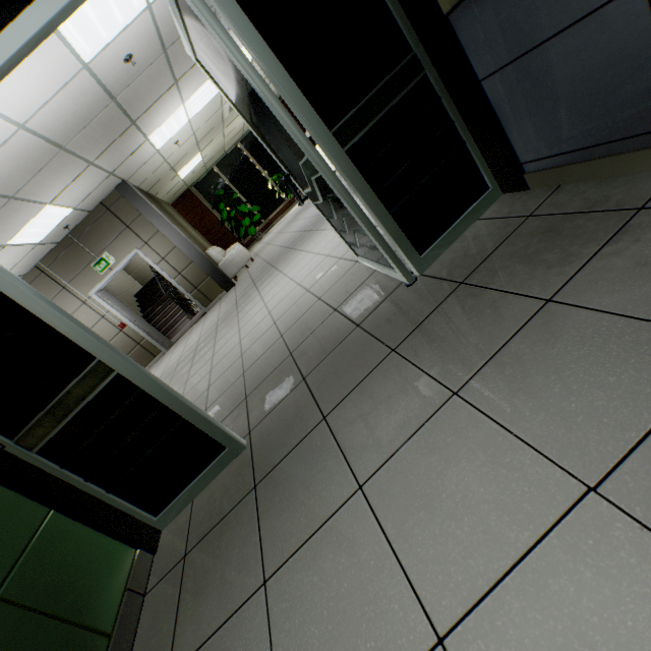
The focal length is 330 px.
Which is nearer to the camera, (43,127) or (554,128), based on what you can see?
(554,128)

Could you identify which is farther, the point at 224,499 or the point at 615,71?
the point at 224,499

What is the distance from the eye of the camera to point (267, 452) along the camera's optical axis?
6.00 feet

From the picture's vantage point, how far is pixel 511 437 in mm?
971

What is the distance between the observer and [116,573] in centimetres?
166

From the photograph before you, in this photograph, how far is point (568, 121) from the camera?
146 centimetres

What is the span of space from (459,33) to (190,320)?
9.60m

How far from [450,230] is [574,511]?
5.40 ft

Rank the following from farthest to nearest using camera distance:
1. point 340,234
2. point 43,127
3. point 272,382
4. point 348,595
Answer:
1. point 43,127
2. point 340,234
3. point 272,382
4. point 348,595

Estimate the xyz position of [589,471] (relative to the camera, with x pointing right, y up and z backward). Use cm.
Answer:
(64, -35, -79)

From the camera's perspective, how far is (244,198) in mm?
13758

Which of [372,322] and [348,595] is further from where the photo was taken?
[372,322]

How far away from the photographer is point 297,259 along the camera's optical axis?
5148 millimetres

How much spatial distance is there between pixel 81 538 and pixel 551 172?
306 centimetres

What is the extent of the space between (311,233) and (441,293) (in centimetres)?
459

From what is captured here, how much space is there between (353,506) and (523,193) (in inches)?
75.3

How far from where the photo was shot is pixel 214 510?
178 cm

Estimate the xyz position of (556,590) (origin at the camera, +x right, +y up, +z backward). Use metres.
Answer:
(0.49, -0.56, -0.69)

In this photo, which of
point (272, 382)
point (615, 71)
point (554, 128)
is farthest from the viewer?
point (272, 382)

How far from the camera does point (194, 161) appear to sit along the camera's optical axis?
10.5m

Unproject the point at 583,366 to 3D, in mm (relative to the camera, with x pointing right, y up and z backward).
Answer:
(771, -123, -974)

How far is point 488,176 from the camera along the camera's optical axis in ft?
6.58

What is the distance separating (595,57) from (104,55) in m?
4.91
